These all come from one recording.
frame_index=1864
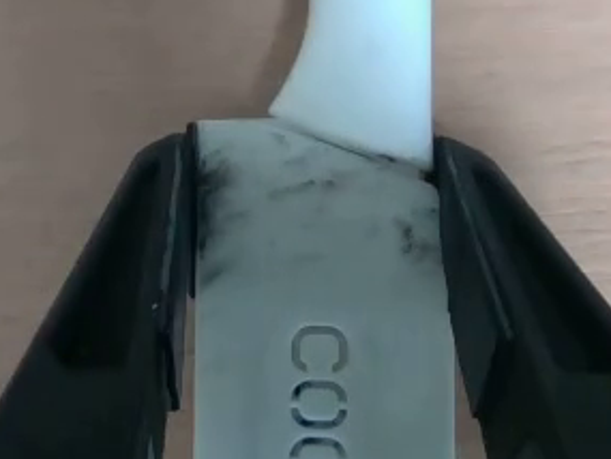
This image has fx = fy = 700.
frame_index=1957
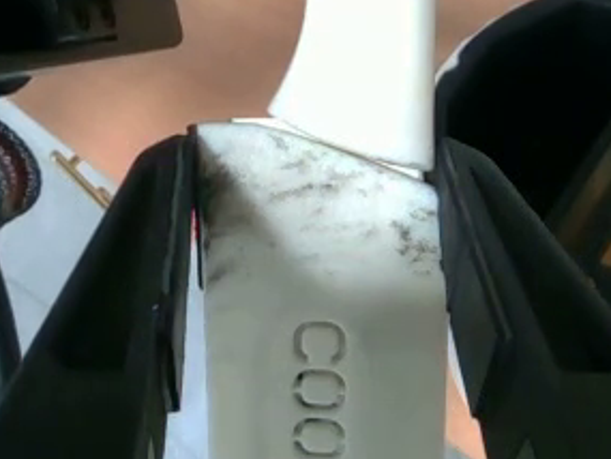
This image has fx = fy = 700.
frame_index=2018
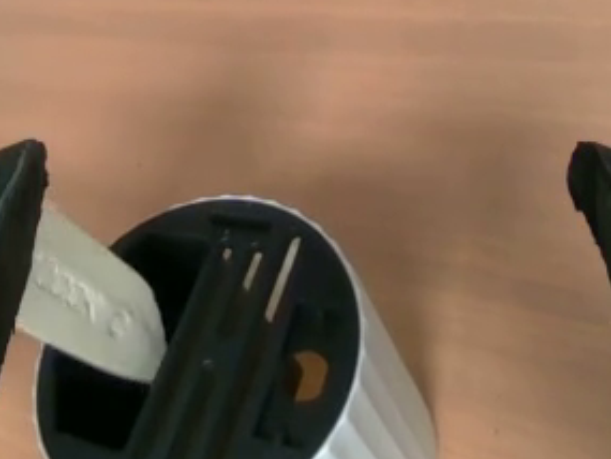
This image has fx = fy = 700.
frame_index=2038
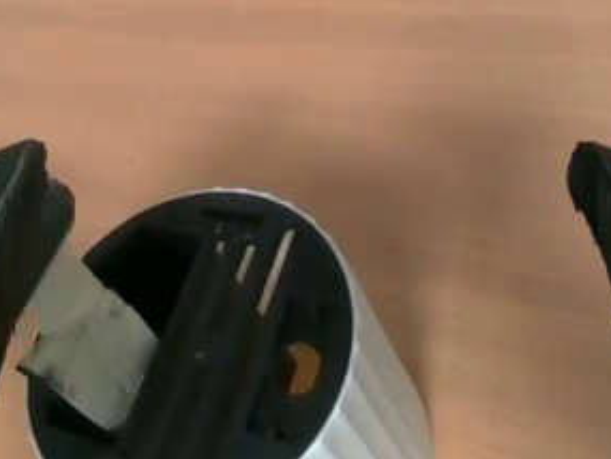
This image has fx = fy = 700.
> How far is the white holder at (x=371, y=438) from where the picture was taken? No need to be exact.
It's roughly 12 in from the lens.
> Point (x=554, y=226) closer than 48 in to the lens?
Yep.
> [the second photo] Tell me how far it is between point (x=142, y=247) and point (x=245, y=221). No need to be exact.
That's roughly 1 in.
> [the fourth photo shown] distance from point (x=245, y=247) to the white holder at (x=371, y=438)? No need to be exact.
It's about 4 in.
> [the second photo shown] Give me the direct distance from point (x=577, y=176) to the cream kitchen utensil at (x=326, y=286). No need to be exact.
I'd say 6 in.
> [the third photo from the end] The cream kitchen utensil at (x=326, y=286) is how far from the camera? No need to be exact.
Roughly 5 in from the viewpoint.
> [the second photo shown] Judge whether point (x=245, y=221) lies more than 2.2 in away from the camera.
Yep.
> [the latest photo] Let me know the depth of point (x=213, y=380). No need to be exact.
11 in from the camera.
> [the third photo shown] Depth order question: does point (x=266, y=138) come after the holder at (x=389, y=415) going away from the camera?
Yep.
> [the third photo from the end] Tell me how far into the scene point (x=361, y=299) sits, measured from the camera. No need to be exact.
It's 5 in away.
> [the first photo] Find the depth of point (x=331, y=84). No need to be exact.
5 in from the camera.
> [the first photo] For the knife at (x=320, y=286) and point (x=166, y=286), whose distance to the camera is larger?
That would be the knife at (x=320, y=286).
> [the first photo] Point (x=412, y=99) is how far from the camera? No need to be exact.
I'd say 5 in.
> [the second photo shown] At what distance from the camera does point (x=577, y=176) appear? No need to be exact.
Close to 10 in.
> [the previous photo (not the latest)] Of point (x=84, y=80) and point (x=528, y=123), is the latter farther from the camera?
Nope.
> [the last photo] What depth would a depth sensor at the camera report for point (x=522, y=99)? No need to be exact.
Looks like 23 in.
